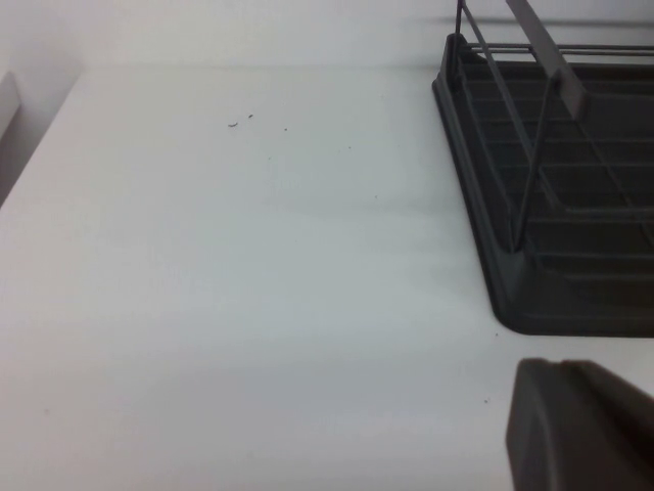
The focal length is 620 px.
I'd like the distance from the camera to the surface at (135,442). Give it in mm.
271 mm.
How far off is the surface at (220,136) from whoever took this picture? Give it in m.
0.472 m.
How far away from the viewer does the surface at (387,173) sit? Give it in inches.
17.1 in.
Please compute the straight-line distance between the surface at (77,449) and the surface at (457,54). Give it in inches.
15.8 in.
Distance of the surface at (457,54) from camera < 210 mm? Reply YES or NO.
NO.
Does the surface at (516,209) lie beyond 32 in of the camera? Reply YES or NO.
NO.
